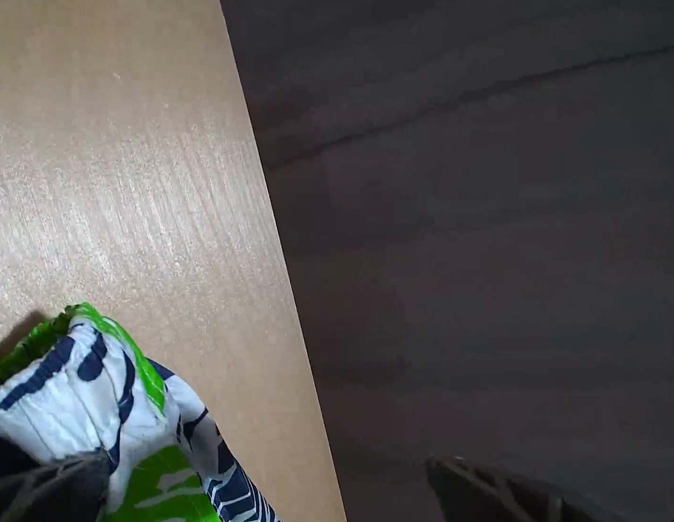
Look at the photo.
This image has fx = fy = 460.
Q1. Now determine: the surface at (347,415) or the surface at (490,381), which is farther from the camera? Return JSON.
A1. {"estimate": "surface at (347,415)"}

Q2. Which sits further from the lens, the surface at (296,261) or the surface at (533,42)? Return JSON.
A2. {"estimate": "surface at (296,261)"}

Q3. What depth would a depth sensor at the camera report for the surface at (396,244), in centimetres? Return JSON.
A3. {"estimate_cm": 82.3}

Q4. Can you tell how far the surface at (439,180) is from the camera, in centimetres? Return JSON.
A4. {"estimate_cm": 75.7}

